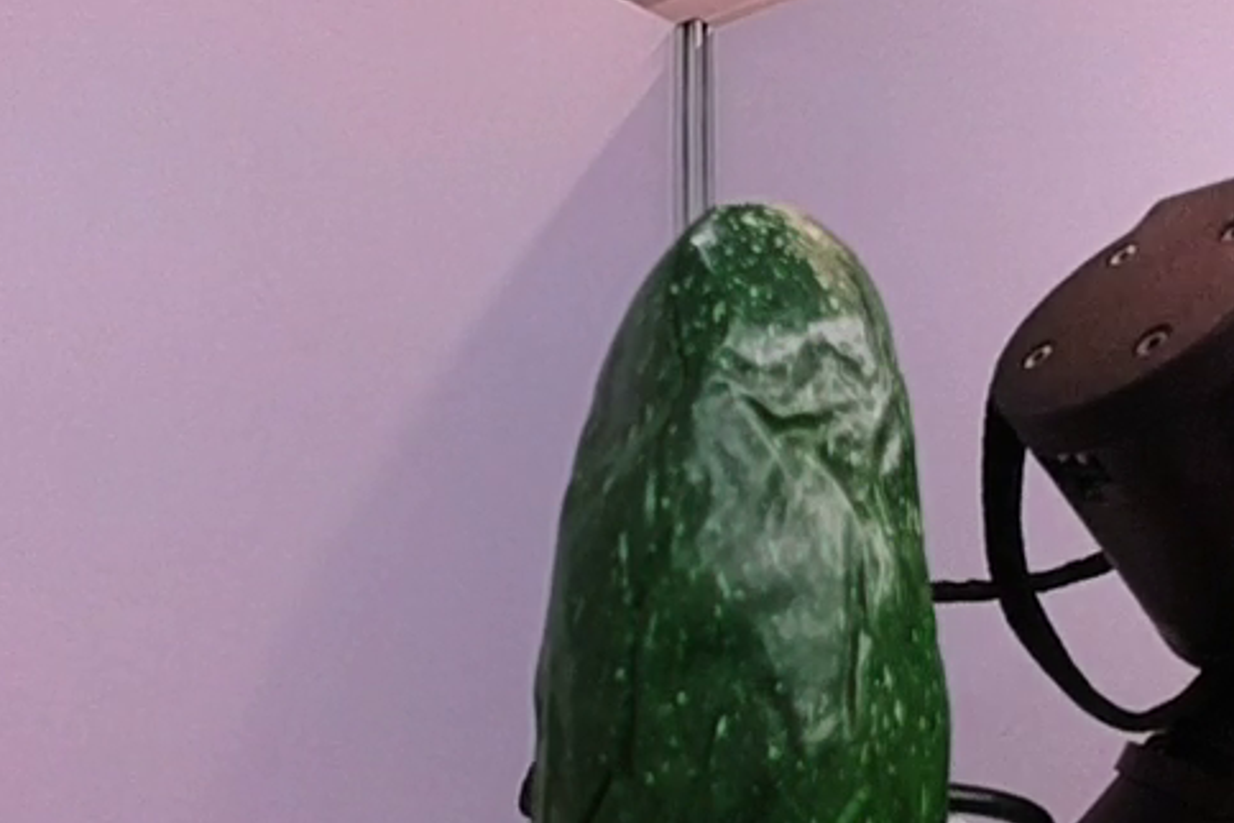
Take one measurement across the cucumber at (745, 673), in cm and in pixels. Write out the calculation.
Actual span ≈ 3.8 cm
Edge pixels: (538, 669), (944, 678)
Span in pixels = √((944 - 538)² + (678 - 669)²) = 406 px
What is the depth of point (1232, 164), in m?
0.55
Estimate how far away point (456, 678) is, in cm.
68.9
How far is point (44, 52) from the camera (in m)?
0.39
